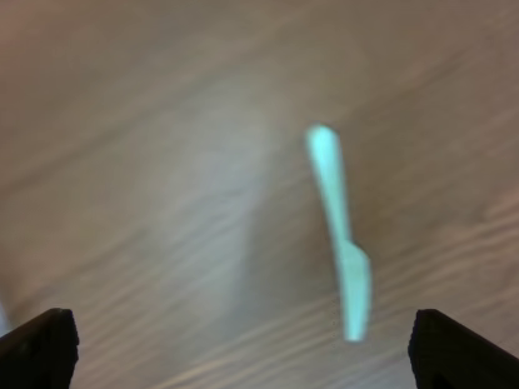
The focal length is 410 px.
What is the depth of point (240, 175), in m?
0.334
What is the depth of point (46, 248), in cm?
35.1
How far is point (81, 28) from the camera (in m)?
0.348
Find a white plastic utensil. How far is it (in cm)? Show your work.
Location: (353, 260)
Opposite edges: (323, 127), (364, 335)
Apparent span = √((364 - 323)² + (335 - 127)²) = 212 px
Physical span ≈ 17.1 cm
Distance = focal length × physical span / apparent span = 410 × 17.1 / 212 = 33.1 cm
